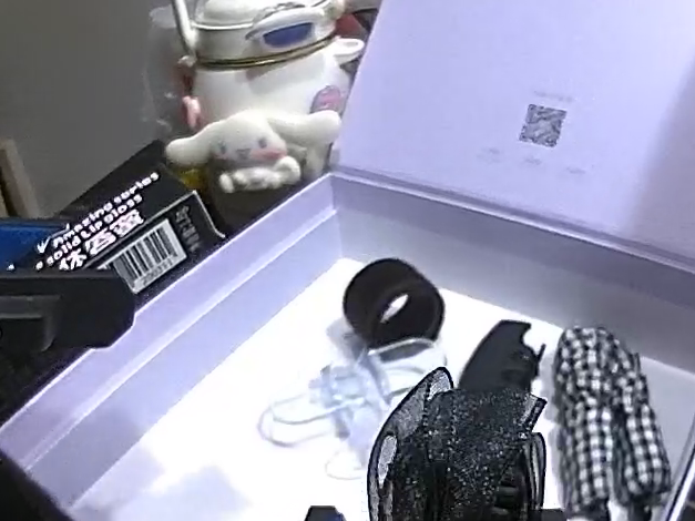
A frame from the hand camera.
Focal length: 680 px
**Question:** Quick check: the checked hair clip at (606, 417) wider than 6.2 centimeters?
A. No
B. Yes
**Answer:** A

